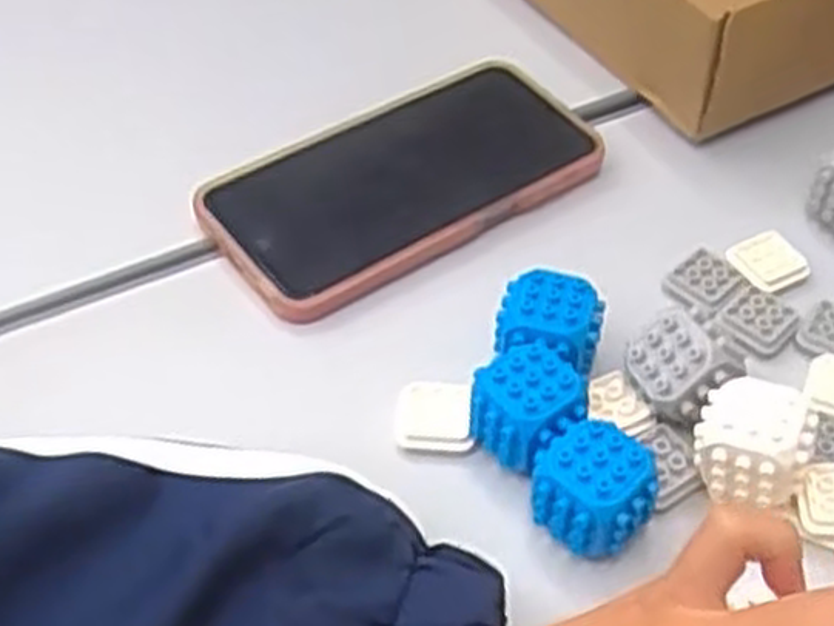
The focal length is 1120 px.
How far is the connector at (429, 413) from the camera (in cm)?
40.3
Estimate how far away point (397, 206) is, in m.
0.471
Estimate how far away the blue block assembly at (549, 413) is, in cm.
39.1
